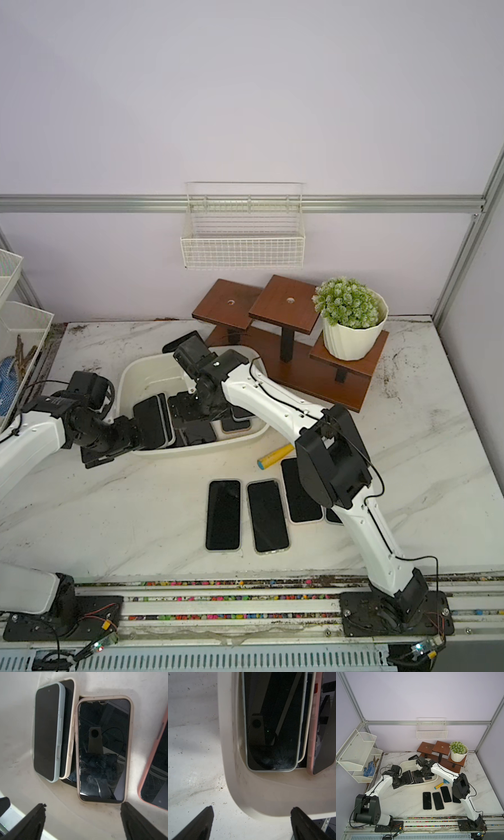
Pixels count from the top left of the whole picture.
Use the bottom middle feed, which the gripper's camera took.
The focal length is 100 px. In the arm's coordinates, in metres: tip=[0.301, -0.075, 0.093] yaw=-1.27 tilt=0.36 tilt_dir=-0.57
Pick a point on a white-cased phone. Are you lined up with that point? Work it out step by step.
White-cased phone: at (273, 723)
Where the gripper would land: (253, 812)
Gap right in the picture ≈ 0.041 m
Gap up in the picture ≈ 0.082 m
Picture right, in the arm's axes = (cos(yaw), sin(yaw)) = (cos(-1.27), sin(-1.27)) = (0.296, -0.955)
Picture up, in the arm's axes = (-sin(yaw), cos(yaw)) = (0.955, 0.296)
Move = gap right × picture right + gap up × picture up = 0.041 × (0.296, -0.955) + 0.082 × (0.955, 0.296) = (0.090, -0.015) m
Target = tip + move = (0.301, -0.075) + (0.090, -0.015) = (0.391, -0.090) m
Distance to move = √(0.090² + (-0.015)²) = 0.091 m
Lined up (within 0.02 m)? 0.091 ≥ 0.02, so no
